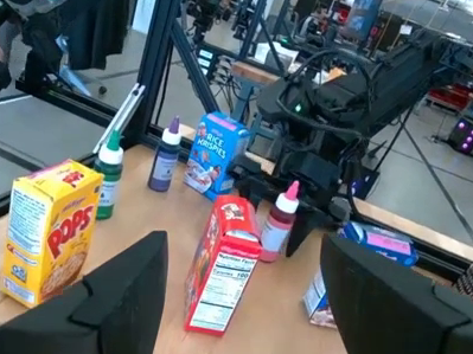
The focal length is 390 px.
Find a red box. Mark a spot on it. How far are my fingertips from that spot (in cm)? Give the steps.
Where the fingertips would meet: pixel (249, 248), depth ~ 10.9 cm
Red box: pixel (229, 250), depth ~ 33.7 cm
Ahead = object depth - fingertip depth = 33.7 - 10.9 = 22.8 cm
Right of the fingertips ~ 0.4 cm
Down from the fingertips ~ 4.0 cm
Straight-line distance = sqrt(ahead**2 + right**2 + down**2) = sqrt(22.8**2 + 0.4**2 + 4.0**2) = 23.2 cm
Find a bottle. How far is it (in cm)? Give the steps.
Position in the image: (168, 149)
Edge pixels: (157, 191), (177, 118)
Apparent size = sqrt((177 - 157)**2 + (191 - 118)**2) = 76 px
Real size ~ 11.8 cm
Depth = focal length * real size / apparent size = 390 * 11.8 / 76 = 60.6 cm
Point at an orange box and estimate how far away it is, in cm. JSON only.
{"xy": [55, 195], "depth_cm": 30.5}
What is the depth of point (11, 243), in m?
0.33
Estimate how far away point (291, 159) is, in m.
0.54
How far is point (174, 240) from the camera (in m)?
0.51
